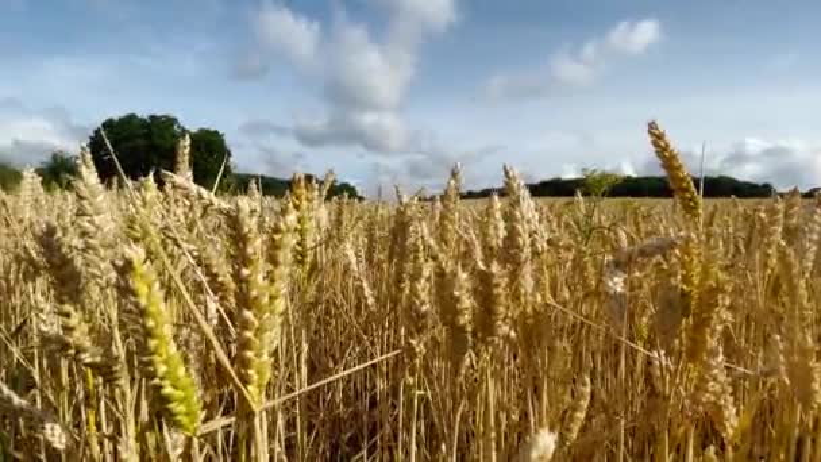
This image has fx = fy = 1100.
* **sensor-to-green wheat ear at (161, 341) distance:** 19 inches
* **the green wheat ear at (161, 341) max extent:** 3 inches
